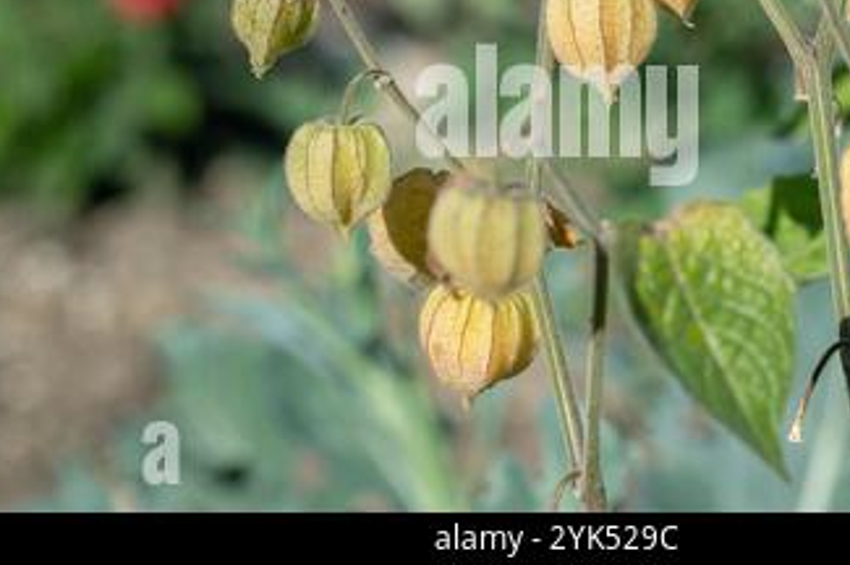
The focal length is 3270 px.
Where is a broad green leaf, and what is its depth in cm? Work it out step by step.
Position in the image: (720, 317)
Edge pixels: (681, 210), (780, 474)
Span in the image = √((780 − 681)² + (474 − 210)²) = 282 px
Actual span ≈ 8.2 cm
Depth = focal length × actual span / span in the image = 3270 × 8.2 / 282 = 95.1 cm
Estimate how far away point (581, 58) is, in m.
0.901
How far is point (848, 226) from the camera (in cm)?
89.5
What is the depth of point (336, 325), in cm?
144.3
